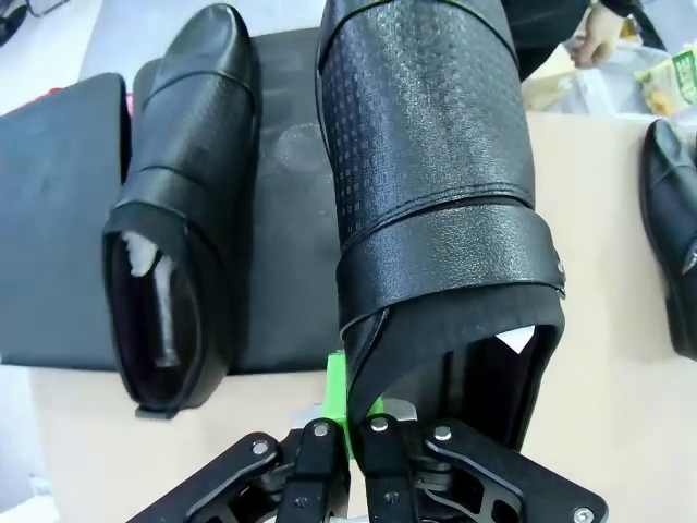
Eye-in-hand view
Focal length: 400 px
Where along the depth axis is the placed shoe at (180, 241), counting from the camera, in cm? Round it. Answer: ~19 centimetres
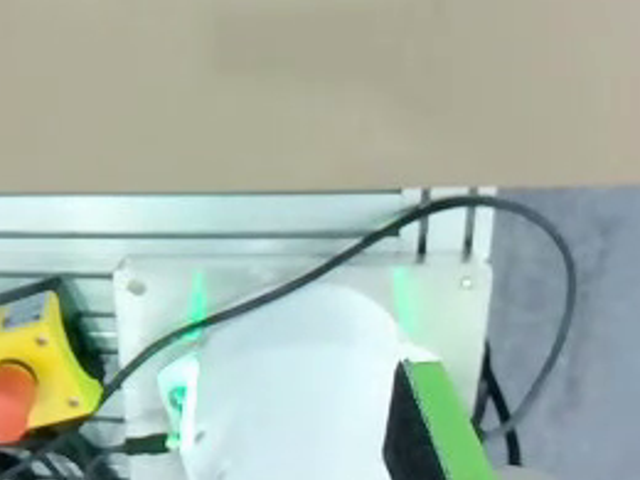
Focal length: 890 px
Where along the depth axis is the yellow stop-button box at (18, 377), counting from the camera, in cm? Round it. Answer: ~51 centimetres
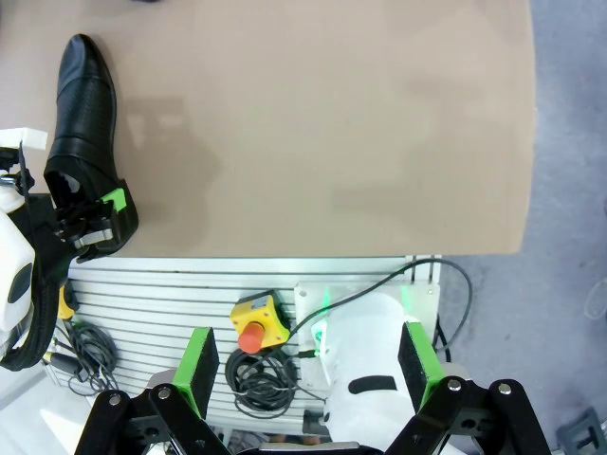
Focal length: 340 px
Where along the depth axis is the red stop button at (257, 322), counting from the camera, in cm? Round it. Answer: ~54 centimetres
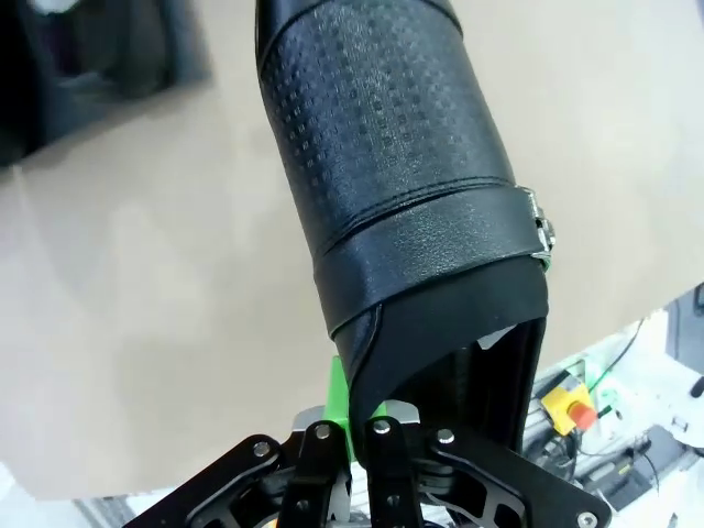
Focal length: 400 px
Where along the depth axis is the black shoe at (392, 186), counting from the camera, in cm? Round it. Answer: ~10 centimetres
